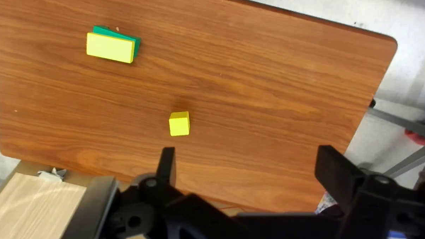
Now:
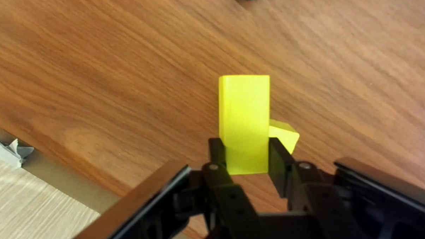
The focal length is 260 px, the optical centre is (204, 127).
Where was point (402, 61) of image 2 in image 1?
[230, 57]
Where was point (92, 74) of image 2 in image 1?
[76, 121]
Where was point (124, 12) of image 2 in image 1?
[77, 86]
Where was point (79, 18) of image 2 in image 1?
[58, 96]
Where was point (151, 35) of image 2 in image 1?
[95, 92]
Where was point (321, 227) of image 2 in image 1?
on the gripper
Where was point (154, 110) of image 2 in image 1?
[115, 129]
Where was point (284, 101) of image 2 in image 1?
[179, 100]
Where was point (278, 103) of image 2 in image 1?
[176, 102]
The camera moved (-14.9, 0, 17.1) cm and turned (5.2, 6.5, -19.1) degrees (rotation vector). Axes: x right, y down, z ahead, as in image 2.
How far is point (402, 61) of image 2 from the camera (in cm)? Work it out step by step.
In image 1: (230, 57)
Lens distortion: small
With the camera's turn undone = (230, 57) rotated by (-5.2, -6.5, 19.1) degrees = (218, 89)
Disparity in x = 218 - 402 = -184 px
Pixels from centre = 218 - 204 = 14 px
Depth = (focal length · move right - pixels from centre · move ahead) / disparity = (260 · (-14.9) - 14 · 17.1) / (-184) = (-3874 - 239.4) / (-184) = -4113.4 / (-184) = 22.4 cm
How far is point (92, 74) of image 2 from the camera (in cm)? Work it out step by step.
In image 1: (76, 121)
Lens distortion: small
With the camera's turn undone = (76, 121) rotated by (-5.2, -6.5, 19.1) degrees = (44, 95)
Disparity in x = 44 - 92 = -48 px
Pixels from centre = 44 - 204 = -160 px
Depth = (focal length · move right - pixels from centre · move ahead) / disparity = (260 · (-14.9) - (-160) · 17.1) / (-48) = (-3874 - (-2736)) / (-48) = -1138 / (-48) = 23.7 cm
